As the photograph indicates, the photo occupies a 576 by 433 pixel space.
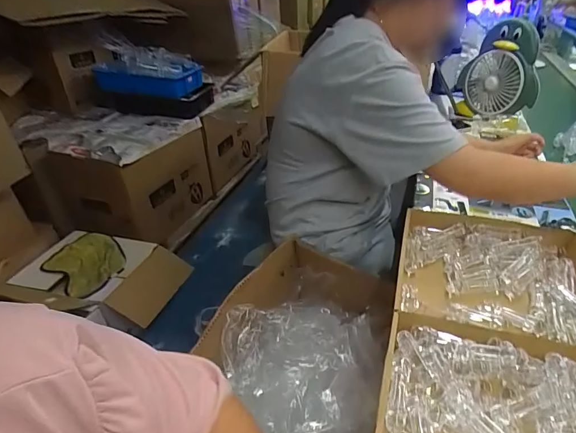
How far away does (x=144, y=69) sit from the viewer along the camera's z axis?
1808 millimetres

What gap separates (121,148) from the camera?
1612 mm

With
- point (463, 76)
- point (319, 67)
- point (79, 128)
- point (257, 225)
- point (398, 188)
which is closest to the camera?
point (319, 67)

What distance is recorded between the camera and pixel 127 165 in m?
1.535

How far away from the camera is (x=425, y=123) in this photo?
652 millimetres

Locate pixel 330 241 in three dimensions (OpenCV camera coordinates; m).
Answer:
(0.102, 0.060, 0.882)

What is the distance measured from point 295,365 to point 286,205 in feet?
1.187

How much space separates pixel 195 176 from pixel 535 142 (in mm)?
1467

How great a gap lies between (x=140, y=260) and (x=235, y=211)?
26.04 inches

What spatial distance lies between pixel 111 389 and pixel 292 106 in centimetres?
66.6

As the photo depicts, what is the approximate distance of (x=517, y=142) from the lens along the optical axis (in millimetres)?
920

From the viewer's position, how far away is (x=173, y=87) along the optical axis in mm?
1828

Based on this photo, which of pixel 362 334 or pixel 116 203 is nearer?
pixel 362 334

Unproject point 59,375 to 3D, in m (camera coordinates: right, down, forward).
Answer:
(-0.121, 0.086, 0.219)

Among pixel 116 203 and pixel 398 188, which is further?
pixel 116 203

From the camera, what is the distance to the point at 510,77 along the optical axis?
1.133 metres

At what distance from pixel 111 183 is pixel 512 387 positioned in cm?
150.5

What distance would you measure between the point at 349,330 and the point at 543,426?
1.330 feet

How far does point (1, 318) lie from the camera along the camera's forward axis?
0.765 feet

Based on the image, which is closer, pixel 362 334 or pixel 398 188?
pixel 362 334

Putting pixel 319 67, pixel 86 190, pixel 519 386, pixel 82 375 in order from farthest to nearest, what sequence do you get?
pixel 86 190, pixel 319 67, pixel 519 386, pixel 82 375

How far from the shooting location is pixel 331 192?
0.820m

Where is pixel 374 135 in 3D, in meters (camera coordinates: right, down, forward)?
(0.162, -0.147, 0.696)
